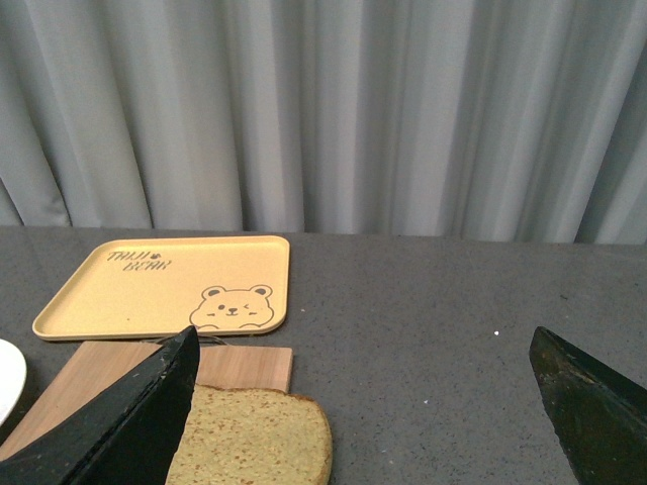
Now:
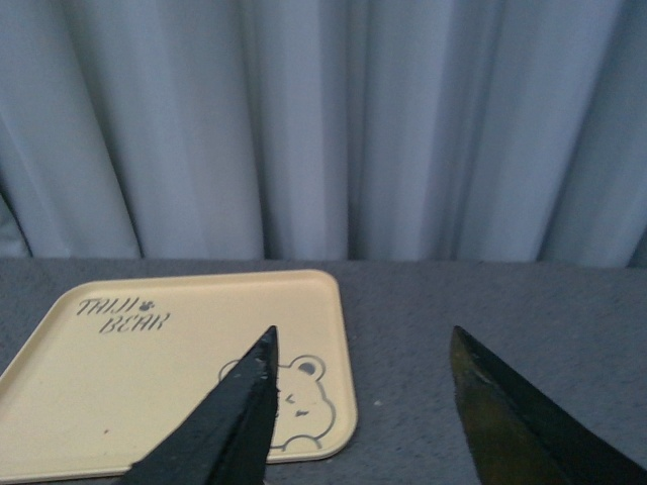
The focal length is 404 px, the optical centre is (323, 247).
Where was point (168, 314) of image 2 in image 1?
[170, 261]
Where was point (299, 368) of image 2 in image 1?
[255, 291]
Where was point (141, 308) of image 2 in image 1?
[151, 257]
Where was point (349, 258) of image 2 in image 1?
[305, 231]
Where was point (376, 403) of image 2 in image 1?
[302, 310]
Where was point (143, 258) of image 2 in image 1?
[153, 228]
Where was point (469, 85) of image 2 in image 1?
[382, 107]
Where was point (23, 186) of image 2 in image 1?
[73, 171]
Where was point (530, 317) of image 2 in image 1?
[421, 268]
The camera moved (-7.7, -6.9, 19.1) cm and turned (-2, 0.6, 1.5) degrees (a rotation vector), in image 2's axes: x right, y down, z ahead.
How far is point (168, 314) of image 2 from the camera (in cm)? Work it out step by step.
Same point in image 1: (170, 261)
Lens distortion: small
Corrected for the turn = (170, 261) rotated by (2, -0.6, -1.5) degrees = (166, 251)
Parallax in y = 251 - 314 = -63 px
Pixels from centre = 251 - 247 = 4 px
Depth = (focal length * move down - pixels from centre * move ahead) / parallax = (404 * (-6.9) - 4 * 19.1) / (-63) = (-2787.6 - 76.4) / (-63) = -2864 / (-63) = 45.5 cm
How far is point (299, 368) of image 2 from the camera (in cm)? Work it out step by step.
Same point in image 1: (255, 291)
Lens distortion: small
Corrected for the turn = (255, 291) rotated by (2, -0.6, -1.5) degrees = (252, 279)
Parallax in y = 279 - 368 = -89 px
Pixels from centre = 279 - 247 = 32 px
Depth = (focal length * move down - pixels from centre * move ahead) / parallax = (404 * (-6.9) - 32 * 19.1) / (-89) = (-2787.6 - 611.2) / (-89) = -3398.8 / (-89) = 38.2 cm
